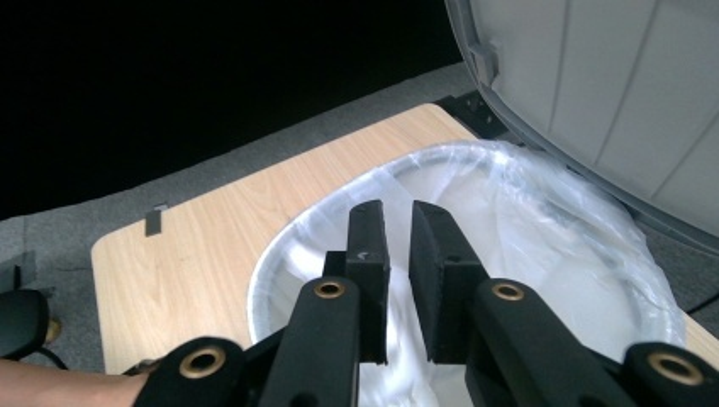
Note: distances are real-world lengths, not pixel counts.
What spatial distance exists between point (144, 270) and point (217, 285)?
4.22 inches

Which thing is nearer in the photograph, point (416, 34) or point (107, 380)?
point (107, 380)

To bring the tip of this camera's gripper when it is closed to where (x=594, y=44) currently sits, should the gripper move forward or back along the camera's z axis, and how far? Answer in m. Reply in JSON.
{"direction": "forward", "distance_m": 0.041}

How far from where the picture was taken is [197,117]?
124.0 centimetres

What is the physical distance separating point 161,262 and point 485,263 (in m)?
0.419

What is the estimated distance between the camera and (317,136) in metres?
1.452

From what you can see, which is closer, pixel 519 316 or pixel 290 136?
pixel 519 316

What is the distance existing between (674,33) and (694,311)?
1392 mm

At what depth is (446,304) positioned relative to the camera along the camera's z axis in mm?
75

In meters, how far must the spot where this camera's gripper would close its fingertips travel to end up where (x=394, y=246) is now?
0.161

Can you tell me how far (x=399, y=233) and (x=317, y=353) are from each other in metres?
0.214

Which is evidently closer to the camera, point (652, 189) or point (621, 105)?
point (621, 105)

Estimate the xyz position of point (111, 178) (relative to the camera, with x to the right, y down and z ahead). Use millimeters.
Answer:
(-842, -83, 1244)

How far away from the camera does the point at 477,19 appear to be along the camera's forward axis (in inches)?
8.07

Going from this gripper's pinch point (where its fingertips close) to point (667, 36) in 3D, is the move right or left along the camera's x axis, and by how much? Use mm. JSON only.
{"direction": "right", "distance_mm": 97}

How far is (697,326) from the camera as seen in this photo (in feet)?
1.348

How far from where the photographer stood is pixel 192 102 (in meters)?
1.193

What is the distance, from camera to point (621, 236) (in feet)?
0.663

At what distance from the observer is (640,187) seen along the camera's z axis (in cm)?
19.2

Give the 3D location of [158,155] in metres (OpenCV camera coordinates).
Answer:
(-0.692, -0.166, 1.267)

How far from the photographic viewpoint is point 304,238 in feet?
0.747

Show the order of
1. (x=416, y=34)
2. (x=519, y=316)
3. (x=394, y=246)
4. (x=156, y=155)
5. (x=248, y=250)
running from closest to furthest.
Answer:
(x=519, y=316), (x=394, y=246), (x=248, y=250), (x=156, y=155), (x=416, y=34)

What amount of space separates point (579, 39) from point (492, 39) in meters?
0.057

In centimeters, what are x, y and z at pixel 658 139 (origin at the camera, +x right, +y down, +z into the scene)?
(13.2, -2.8, 16.1)

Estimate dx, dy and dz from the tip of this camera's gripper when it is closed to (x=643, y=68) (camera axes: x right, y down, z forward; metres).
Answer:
(0.102, -0.059, 0.030)

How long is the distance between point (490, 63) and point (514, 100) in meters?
0.030

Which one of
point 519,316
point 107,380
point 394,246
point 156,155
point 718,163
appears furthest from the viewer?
point 156,155
